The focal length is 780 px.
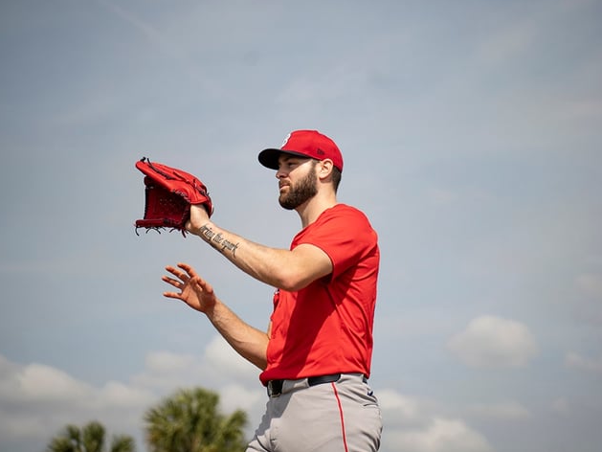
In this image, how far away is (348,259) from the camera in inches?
193

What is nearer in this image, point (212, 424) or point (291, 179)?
point (291, 179)

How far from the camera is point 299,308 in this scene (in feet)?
16.4

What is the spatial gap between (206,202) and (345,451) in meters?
1.81

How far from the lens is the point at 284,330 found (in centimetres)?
506

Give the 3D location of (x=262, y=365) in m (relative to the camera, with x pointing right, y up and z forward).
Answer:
(-0.28, -1.03, 5.74)

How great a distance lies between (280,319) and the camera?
522cm

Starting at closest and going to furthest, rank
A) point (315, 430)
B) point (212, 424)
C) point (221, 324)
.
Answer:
point (315, 430) → point (221, 324) → point (212, 424)

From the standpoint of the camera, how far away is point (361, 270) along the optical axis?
16.7ft

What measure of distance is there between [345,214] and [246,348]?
137cm

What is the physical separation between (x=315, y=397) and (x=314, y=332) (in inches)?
15.9

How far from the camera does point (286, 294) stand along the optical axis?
5.29 m

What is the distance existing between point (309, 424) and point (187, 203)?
5.25 feet

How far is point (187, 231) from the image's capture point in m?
5.14

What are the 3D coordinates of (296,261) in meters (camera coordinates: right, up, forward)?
(-0.03, -0.21, 4.63)

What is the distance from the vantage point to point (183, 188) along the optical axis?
5039 millimetres

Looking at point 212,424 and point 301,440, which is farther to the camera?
point 212,424

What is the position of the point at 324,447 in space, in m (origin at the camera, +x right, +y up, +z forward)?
(0.14, -1.32, 4.61)

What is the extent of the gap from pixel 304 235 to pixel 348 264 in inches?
15.1

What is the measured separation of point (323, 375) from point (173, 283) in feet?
5.40

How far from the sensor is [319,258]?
15.5 feet

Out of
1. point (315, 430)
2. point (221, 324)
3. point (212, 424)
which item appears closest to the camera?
point (315, 430)

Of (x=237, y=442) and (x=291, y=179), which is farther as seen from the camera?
(x=237, y=442)
